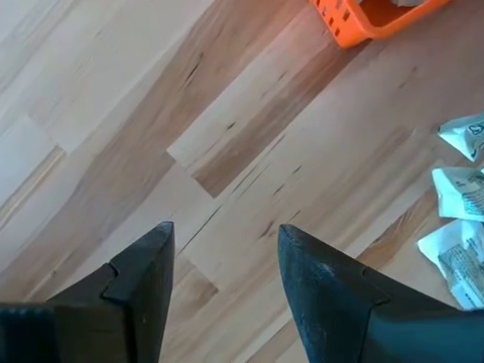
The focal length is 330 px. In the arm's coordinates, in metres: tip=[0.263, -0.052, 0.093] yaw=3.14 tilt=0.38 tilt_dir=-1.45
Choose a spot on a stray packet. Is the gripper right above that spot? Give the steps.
Stray packet: at (468, 132)
Where the gripper would land: (225, 218)
Gap right in the image: about 0.142 m
Gap up in the image: about 0.050 m
Image right, in the arm's axes = (cos(yaw), sin(yaw)) = (cos(3.14), sin(3.14)) = (-1.000, 0.002)
Image up, in the arm's axes = (-sin(yaw), cos(yaw)) = (-0.002, -1.000)
Move = gap right * image right + gap up * image up = 0.142 * (-1.000, 0.002) + 0.050 * (-0.002, -1.000) = (-0.142, -0.050) m
Target = tip + move = (0.263, -0.052) + (-0.142, -0.050) = (0.121, -0.102) m
Length of the move = sqrt((-0.142)^2 + (-0.050)^2) = 0.151 m
Lined up (within 0.02 m)? 0.151 >= 0.02, so no
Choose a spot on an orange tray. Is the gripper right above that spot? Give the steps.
Orange tray: at (365, 18)
Where the gripper would land: (225, 218)
Gap right in the image: about 0.062 m
Gap up in the image: about 0.092 m
Image right, in the arm's axes = (cos(yaw), sin(yaw)) = (cos(3.14), sin(3.14)) = (-1.000, 0.002)
Image up, in the arm's axes = (-sin(yaw), cos(yaw)) = (-0.002, -1.000)
Move = gap right * image right + gap up * image up = 0.062 * (-1.000, 0.002) + 0.092 * (-0.002, -1.000) = (-0.062, -0.092) m
Target = tip + move = (0.263, -0.052) + (-0.062, -0.092) = (0.201, -0.144) m
Length of the move = sqrt((-0.062)^2 + (-0.092)^2) = 0.111 m
Lined up (within 0.02 m)? 0.111 >= 0.02, so no
